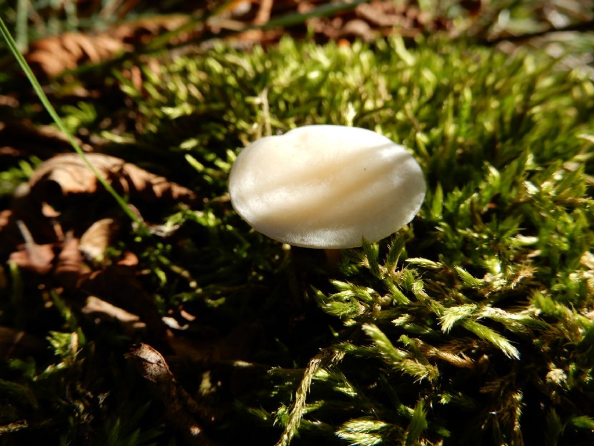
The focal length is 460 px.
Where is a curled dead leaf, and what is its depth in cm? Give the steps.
Pixel: (111, 170)
Edges: (33, 172), (193, 193)
Span in pixels = sqrt((193 - 33)^2 + (193 - 172)^2) = 161 px
Physical span ≈ 3.3 cm
Distance from the camera = focal length * physical span / span in pixels = 460 * 3.3 / 161 = 9.4 cm
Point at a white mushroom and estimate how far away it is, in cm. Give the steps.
Pixel: (326, 186)
Edges: (228, 186), (424, 188)
Span in pixels = sqrt((424 - 228)^2 + (188 - 186)^2) = 196 px
Physical span ≈ 3.1 cm
Distance from the camera = focal length * physical span / span in pixels = 460 * 3.1 / 196 = 7.3 cm
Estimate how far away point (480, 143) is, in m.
0.099
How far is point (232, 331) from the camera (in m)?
0.081
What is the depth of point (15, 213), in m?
0.095
